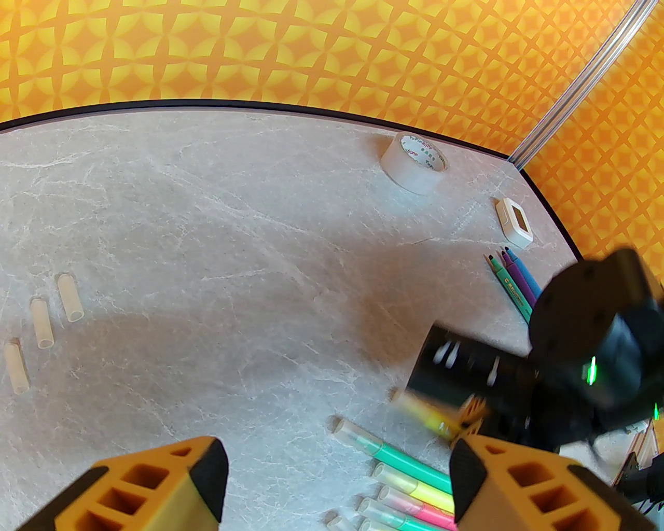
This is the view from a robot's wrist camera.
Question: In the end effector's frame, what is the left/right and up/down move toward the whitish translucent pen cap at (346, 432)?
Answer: right by 0.023 m / down by 0.137 m

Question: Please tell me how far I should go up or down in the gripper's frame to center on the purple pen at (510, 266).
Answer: down by 0.106 m

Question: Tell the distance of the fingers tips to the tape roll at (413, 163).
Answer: 0.403 m

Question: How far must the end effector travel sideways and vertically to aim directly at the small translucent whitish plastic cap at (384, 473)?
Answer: right by 0.050 m / down by 0.159 m

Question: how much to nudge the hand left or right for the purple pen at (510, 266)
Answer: right by 0.277 m

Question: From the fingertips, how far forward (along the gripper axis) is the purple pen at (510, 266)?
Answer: 0.336 m

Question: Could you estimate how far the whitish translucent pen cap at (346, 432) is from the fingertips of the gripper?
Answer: 0.176 m

